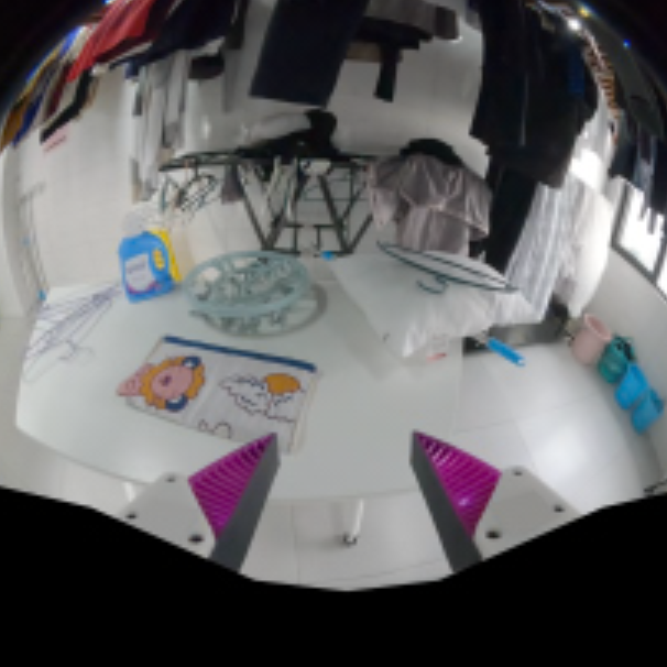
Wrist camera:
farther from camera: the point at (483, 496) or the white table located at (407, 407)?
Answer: The white table located at (407, 407)
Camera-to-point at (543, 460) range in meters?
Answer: Approx. 1.177 m
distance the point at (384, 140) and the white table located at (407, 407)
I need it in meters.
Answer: Approx. 1.634 m
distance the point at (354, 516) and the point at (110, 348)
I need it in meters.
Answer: Approx. 0.895 m
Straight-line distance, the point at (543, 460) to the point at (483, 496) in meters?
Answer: Approx. 1.694 m
